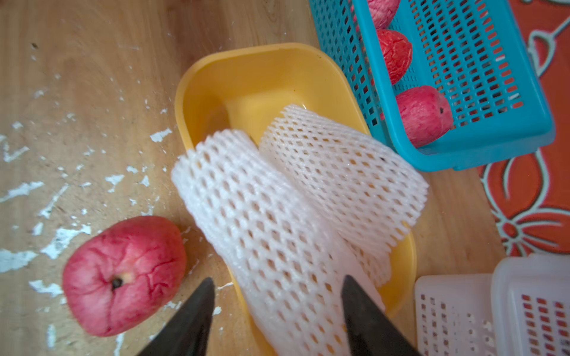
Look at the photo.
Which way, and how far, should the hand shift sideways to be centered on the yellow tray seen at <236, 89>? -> 4.7cm left, more or less.
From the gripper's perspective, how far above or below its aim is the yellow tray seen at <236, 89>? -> Nudge it 6.7cm up.
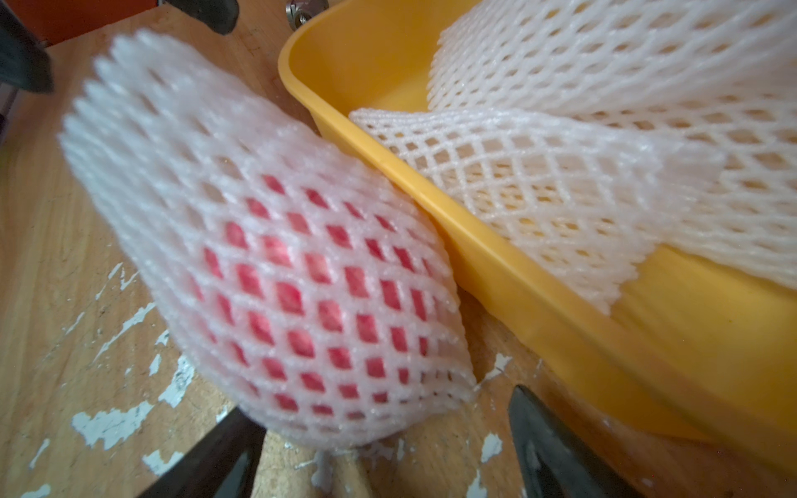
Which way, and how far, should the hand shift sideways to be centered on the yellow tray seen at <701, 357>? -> 11.8cm right, more or less.
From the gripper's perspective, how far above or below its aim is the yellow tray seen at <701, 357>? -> Nudge it 0.4cm up.
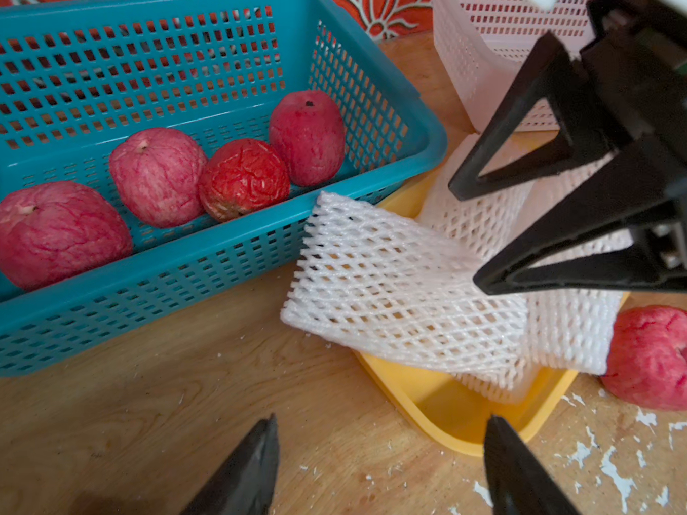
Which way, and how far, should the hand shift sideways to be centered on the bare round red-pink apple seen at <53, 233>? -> 20.0cm left, more or less.
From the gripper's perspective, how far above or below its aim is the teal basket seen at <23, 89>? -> Nudge it 6.6cm up.
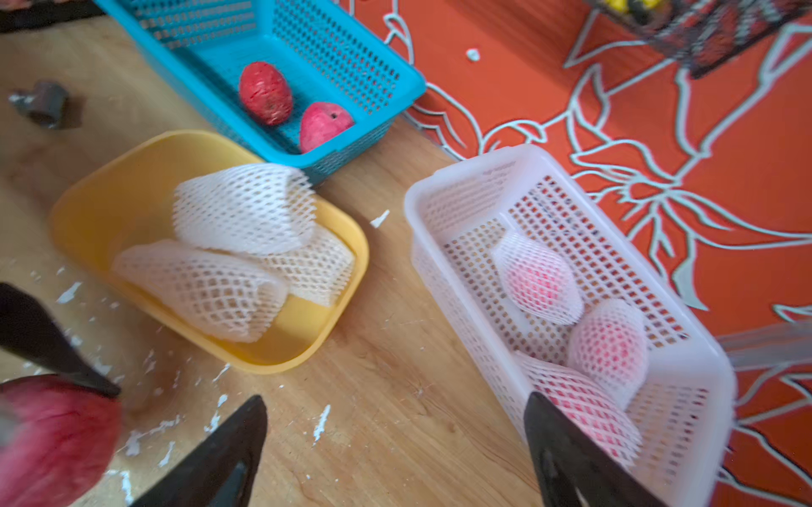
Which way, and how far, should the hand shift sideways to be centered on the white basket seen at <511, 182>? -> 16.7cm right, more or less.
